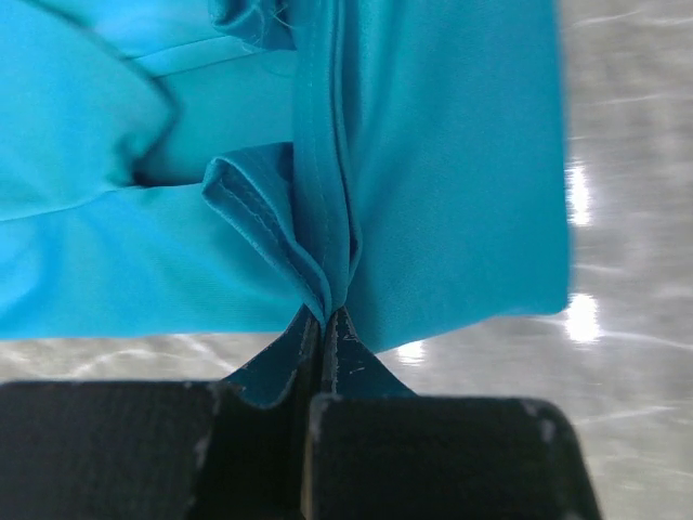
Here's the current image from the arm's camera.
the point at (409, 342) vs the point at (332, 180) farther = point at (409, 342)
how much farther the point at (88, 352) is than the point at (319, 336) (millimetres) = 151
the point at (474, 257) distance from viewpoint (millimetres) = 191
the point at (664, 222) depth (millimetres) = 185
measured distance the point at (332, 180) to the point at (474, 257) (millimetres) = 76
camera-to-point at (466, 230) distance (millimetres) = 188
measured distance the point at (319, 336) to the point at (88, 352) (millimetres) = 218
